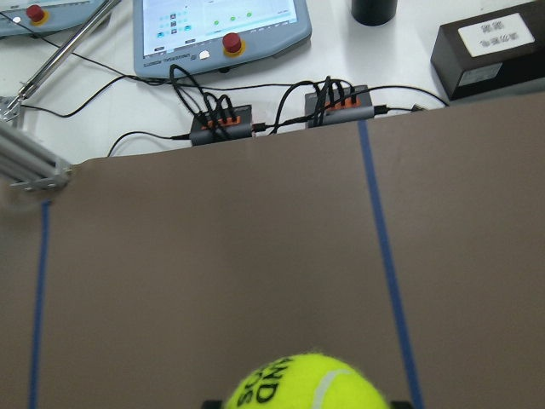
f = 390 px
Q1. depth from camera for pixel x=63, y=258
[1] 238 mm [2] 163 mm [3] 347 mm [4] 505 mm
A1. [4]

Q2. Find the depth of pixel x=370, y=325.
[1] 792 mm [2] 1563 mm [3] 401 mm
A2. [3]

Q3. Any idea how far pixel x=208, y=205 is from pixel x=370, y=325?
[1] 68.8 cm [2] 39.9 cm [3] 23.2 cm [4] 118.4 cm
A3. [3]

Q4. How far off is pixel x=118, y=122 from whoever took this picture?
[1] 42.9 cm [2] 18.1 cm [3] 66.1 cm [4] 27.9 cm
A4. [3]

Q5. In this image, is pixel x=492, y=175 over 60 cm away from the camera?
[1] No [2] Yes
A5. [1]

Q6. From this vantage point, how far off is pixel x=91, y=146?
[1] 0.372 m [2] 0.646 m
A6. [2]

